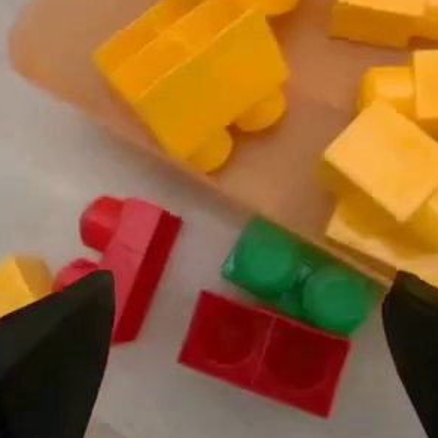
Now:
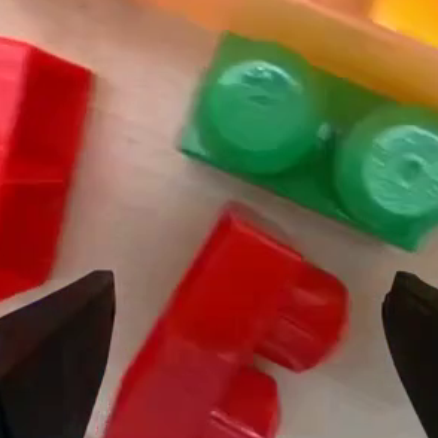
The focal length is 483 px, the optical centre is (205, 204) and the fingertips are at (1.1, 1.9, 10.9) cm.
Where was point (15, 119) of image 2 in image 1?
[148, 245]
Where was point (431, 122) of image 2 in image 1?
[353, 277]
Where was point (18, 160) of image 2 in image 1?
[146, 268]
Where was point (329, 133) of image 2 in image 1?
[307, 273]
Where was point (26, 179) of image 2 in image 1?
[146, 279]
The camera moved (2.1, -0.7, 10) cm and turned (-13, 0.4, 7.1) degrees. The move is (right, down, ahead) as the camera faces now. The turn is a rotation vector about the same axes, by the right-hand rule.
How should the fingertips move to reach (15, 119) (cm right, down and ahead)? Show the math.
In image 1: (148, 245)
Lens distortion: small
Corrected for the turn = (148, 245) rotated by (13, -0.4, -7.1) degrees = (143, 142)
Shift in x = 143 - 15 = 128 px
Pixels from centre = 143 - 205 = -62 px
Depth = (focal length × move right - pixels from centre × move ahead) / shift = (483 × 2.1 - (-62) × 10) / 128 = (1014.3 - (-620)) / 128 = 1634.3 / 128 = 12.8 cm
Right of the camera = (x - centre x) × depth / focal length = (15 - 205) × 12.8 / 483 = -5.0 cm
Down from the camera = (y - centre y) × depth / focal length = (119 - 204) × 12.8 / 483 = -2.3 cm
From the fingertips = (right, down, depth) - fingertips = (-5.0, -2.3, 12.8) - (1.1, 1.9, 10.9) = (-6.1, -4.2, 1.9) cm
Would the fingertips close on that exact spot? no
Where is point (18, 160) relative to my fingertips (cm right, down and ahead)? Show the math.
In image 1: (146, 268)
Lens distortion: small
Corrected for the turn = (146, 268) rotated by (13, -0.4, -7.1) degrees = (144, 165)
Shift in x = 144 - 18 = 126 px
Pixels from centre = 144 - 205 = -61 px
Depth = (focal length × move right - pixels from centre × move ahead) / shift = (483 × 2.1 - (-61) × 10) / 126 = (1014.3 - (-610)) / 126 = 1624.3 / 126 = 12.9 cm
Right of the camera = (x - centre x) × depth / focal length = (18 - 205) × 12.9 / 483 = -5.0 cm
Down from the camera = (y - centre y) × depth / focal length = (160 - 204) × 12.9 / 483 = -1.2 cm
From the fingertips = (right, down, depth) - fingertips = (-5.0, -1.2, 12.9) - (1.1, 1.9, 10.9) = (-6.1, -3.1, 2.0) cm
Would the fingertips close on that exact spot? no
